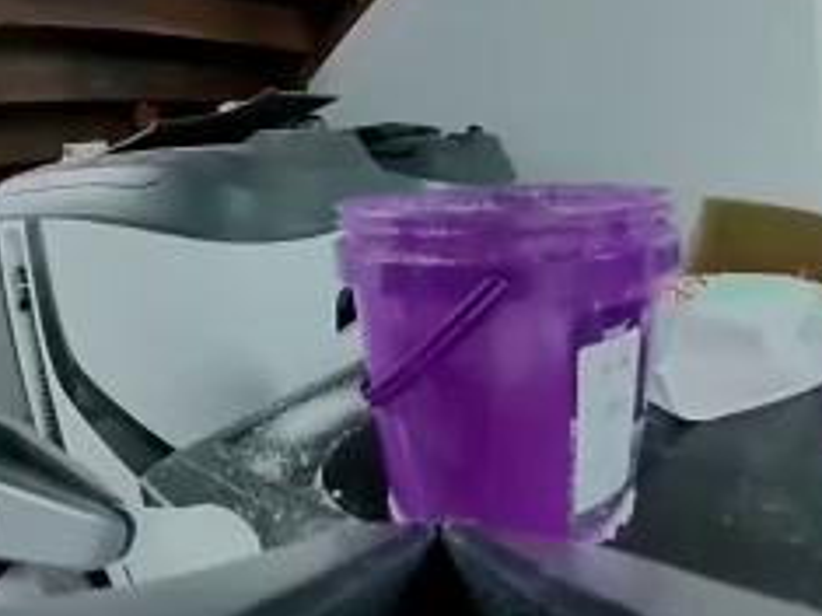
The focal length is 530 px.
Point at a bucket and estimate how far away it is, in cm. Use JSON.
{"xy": [508, 309], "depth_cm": 19.3}
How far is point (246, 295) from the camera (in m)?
0.54
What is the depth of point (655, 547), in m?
0.23
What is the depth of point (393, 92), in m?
1.79
